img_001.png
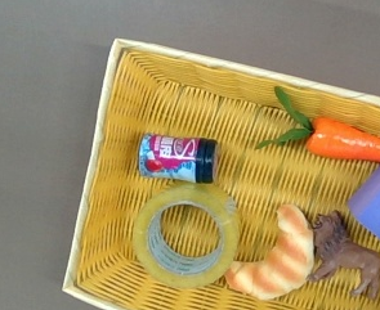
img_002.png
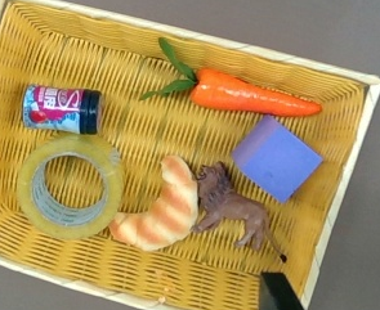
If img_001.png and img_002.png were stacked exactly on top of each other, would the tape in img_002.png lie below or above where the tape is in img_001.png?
above
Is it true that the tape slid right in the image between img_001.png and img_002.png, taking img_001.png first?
no
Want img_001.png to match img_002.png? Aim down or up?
down
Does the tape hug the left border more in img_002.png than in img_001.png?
yes
